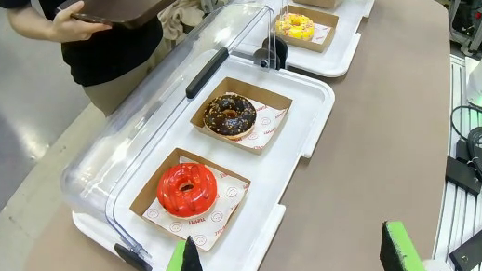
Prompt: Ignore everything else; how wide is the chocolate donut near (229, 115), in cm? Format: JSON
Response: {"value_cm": 8.9}

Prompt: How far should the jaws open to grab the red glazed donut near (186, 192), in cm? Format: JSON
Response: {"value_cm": 8.9}

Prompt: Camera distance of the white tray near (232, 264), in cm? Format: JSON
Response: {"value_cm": 45.2}

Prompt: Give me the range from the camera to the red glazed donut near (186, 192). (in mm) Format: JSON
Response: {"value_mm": 488}

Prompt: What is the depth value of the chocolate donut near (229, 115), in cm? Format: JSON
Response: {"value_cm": 58.9}

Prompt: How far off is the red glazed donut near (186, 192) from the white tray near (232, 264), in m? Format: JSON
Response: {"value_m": 0.125}

